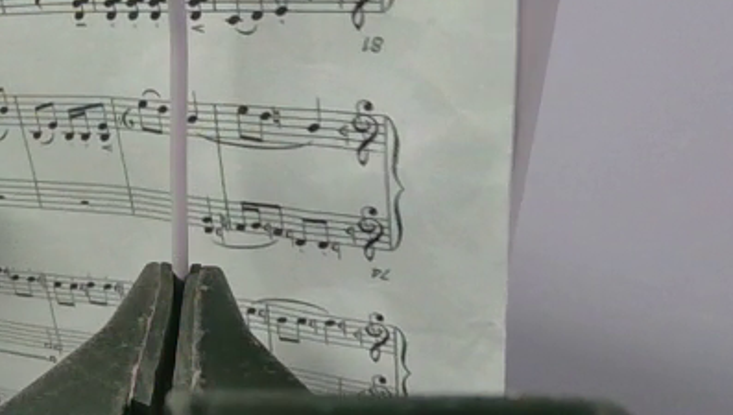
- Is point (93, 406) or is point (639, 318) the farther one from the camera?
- point (639, 318)
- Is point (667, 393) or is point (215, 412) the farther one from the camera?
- point (667, 393)
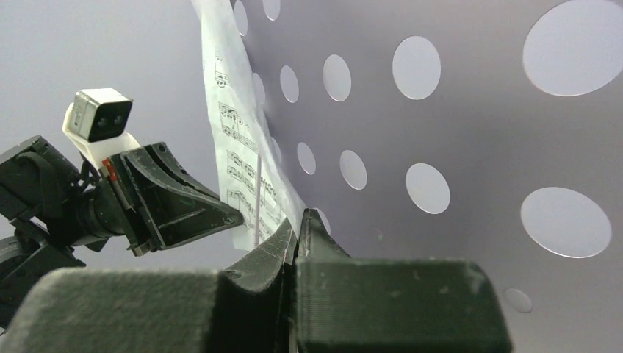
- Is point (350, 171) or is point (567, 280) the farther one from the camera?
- point (350, 171)
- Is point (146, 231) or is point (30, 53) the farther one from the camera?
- point (30, 53)
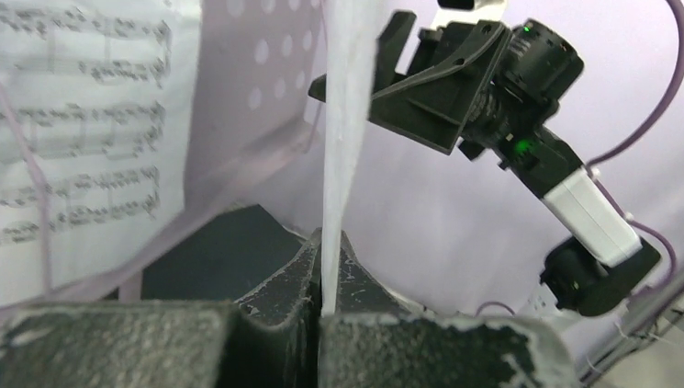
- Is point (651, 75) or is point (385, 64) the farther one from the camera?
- point (651, 75)
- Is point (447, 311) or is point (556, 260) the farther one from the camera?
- point (447, 311)
